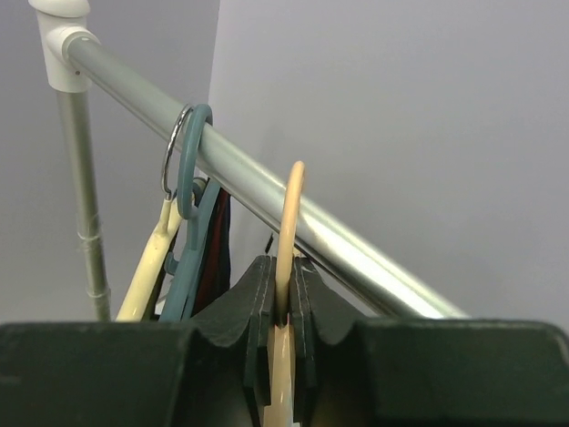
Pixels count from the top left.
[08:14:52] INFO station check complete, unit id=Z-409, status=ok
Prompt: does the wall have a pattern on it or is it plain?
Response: the wall looks plain and smooth with no pattern.

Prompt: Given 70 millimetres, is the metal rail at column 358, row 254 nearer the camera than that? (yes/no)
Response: no

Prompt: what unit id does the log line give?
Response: Z-409

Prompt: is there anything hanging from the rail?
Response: yes, there are hangers hooked over the rail.

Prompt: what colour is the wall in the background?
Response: grey

